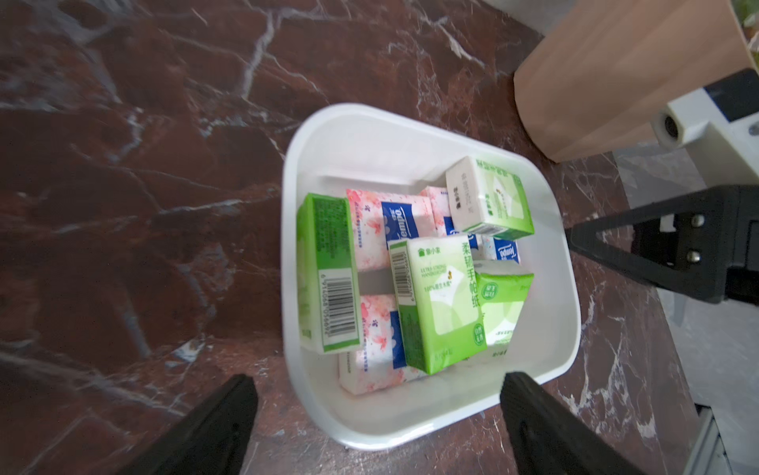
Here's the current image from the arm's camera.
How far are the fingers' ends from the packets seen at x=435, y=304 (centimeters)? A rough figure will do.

It measures 7 cm.

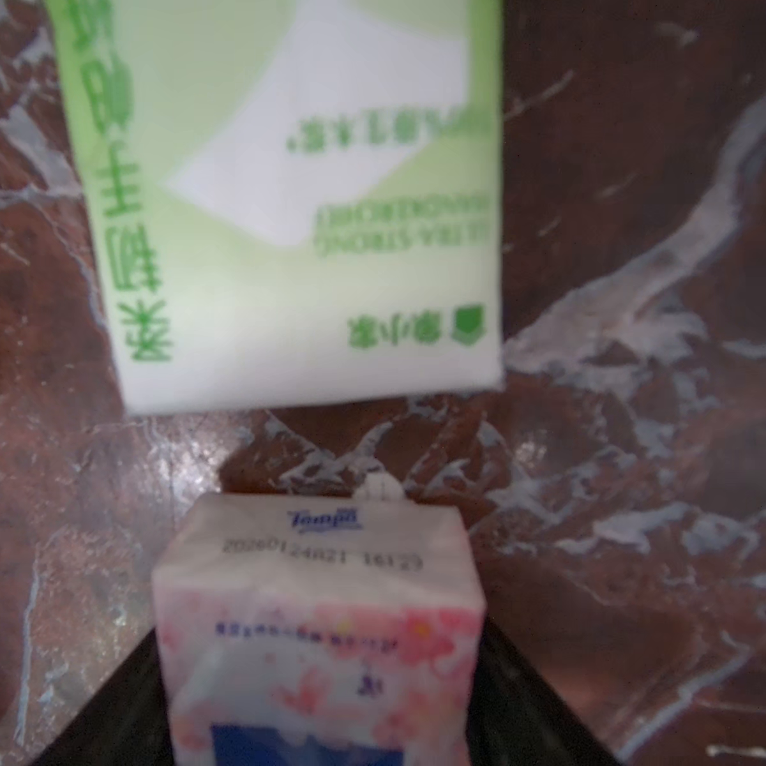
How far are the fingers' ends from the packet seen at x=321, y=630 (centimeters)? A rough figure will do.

It measures 3 cm.

